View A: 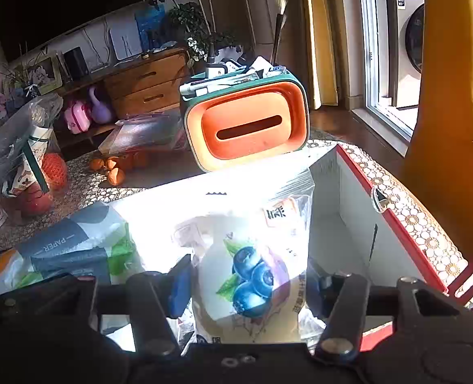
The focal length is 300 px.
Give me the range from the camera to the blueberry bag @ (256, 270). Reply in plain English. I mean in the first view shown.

Estimated at 0.116 meters.

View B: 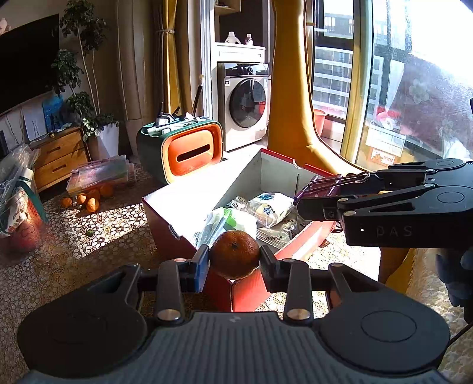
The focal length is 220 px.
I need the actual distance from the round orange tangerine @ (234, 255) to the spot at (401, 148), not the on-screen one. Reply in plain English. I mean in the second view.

Looks like 2.291 meters.

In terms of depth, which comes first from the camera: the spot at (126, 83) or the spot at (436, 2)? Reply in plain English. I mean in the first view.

The spot at (436, 2) is closer.

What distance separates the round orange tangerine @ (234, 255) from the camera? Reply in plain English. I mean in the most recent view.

Looks like 0.130 meters.

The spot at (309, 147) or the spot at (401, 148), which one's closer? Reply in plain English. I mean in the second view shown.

The spot at (309, 147) is the nearer one.

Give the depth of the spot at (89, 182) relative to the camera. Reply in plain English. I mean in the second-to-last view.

The depth is 0.595 meters.

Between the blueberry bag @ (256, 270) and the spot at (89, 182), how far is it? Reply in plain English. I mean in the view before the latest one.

0.581 meters

